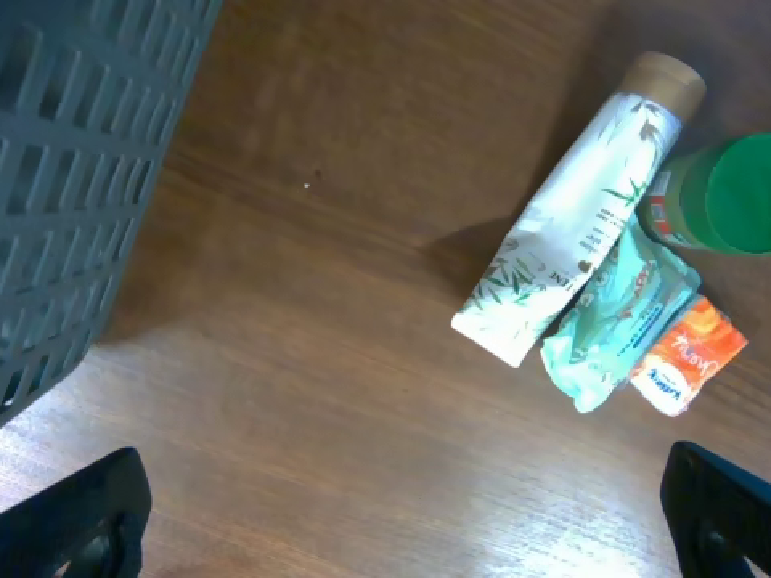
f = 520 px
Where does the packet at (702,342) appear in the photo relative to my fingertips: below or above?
Above
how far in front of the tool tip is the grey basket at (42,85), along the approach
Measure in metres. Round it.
0.12 metres
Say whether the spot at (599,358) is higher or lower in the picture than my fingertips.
Higher
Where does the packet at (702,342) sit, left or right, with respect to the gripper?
Right
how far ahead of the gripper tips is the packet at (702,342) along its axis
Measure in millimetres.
228 millimetres
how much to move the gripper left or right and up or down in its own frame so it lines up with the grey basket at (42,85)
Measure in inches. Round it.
Left 5 inches / up 2 inches
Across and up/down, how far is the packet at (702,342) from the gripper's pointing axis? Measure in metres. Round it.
Right 0.20 metres / down 0.11 metres
